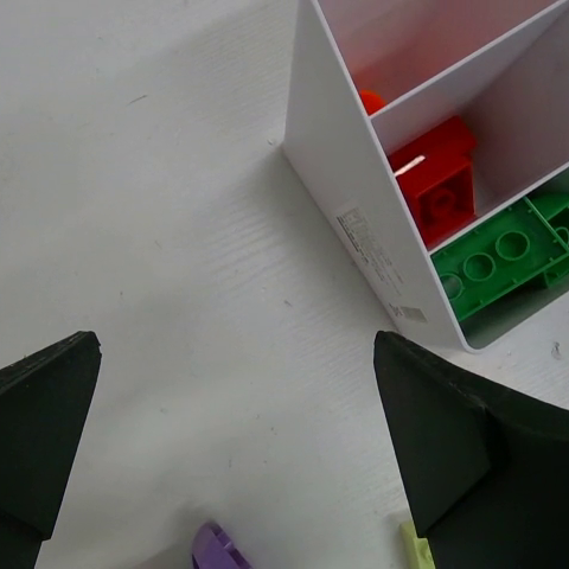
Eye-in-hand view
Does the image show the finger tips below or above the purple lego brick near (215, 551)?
above
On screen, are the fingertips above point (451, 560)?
yes
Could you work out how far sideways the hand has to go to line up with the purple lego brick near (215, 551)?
1.1cm to the left
